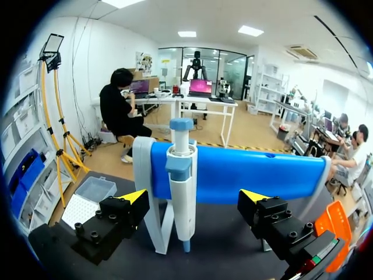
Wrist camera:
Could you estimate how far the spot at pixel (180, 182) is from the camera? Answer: 9 centimetres
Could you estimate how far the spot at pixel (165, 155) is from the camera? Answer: 12 centimetres
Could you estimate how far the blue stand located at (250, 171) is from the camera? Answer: 12 centimetres
